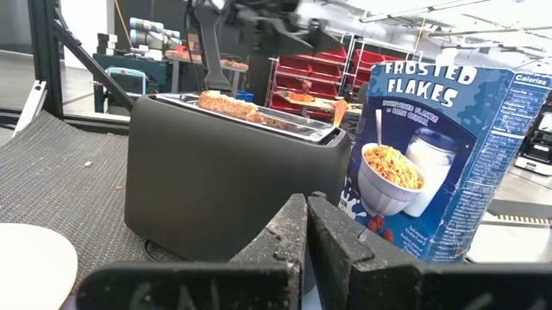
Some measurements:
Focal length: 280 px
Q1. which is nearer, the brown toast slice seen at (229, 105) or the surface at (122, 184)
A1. The brown toast slice seen at (229, 105).

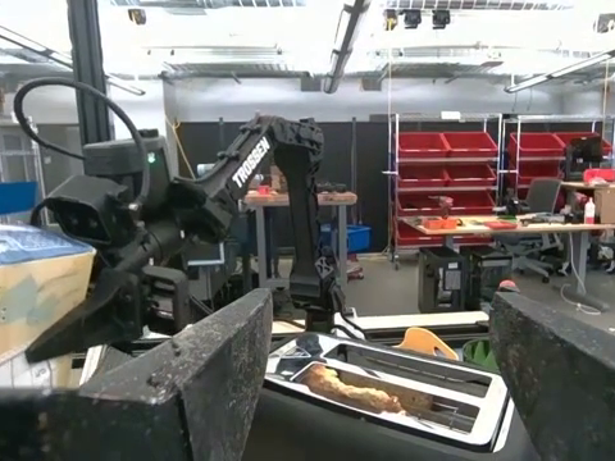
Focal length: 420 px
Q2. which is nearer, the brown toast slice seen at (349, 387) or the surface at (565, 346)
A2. The surface at (565, 346).

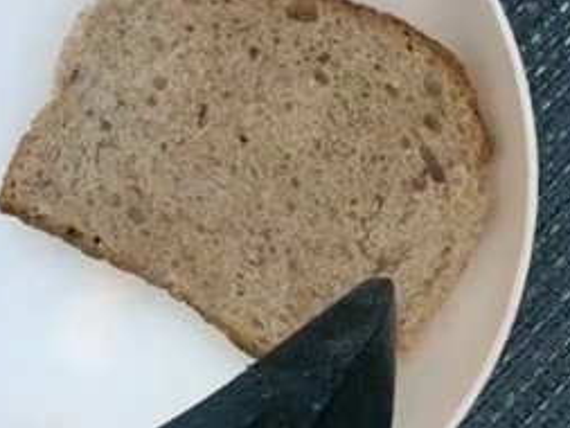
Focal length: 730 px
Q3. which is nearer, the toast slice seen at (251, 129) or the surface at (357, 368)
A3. The surface at (357, 368).

